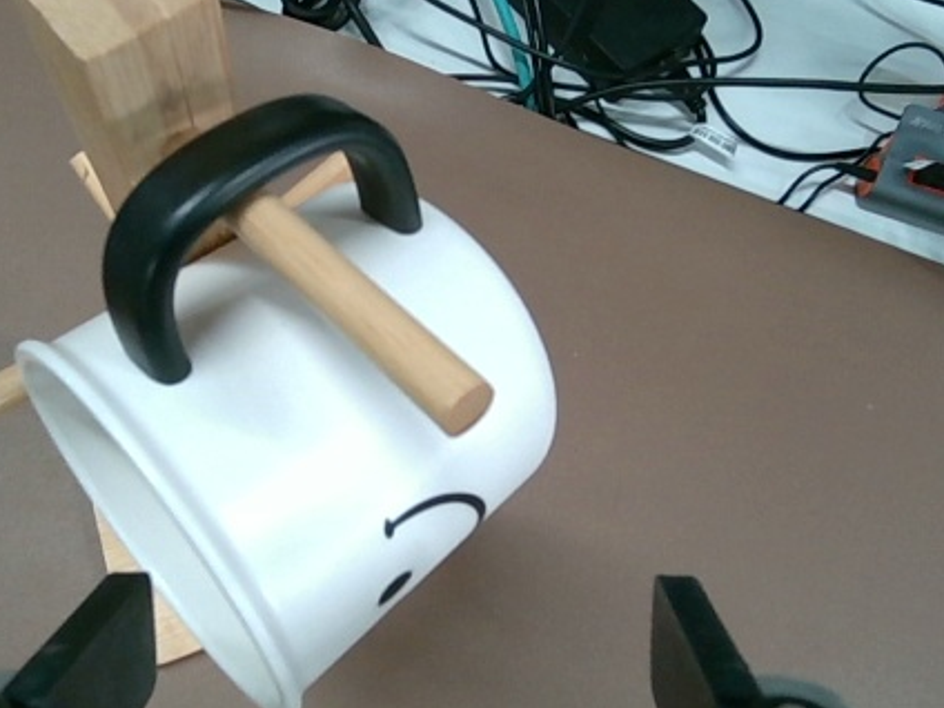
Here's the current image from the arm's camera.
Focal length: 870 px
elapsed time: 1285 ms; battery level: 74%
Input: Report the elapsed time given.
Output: The elapsed time is 1285 ms.
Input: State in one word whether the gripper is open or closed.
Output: Open
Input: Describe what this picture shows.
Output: A white mug with a black handle hangs from a wooden peg on a stand over a brown surface, with gripper fingers in the foreground and a tangle of cables behind.
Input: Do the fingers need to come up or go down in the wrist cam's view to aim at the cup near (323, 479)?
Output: Up
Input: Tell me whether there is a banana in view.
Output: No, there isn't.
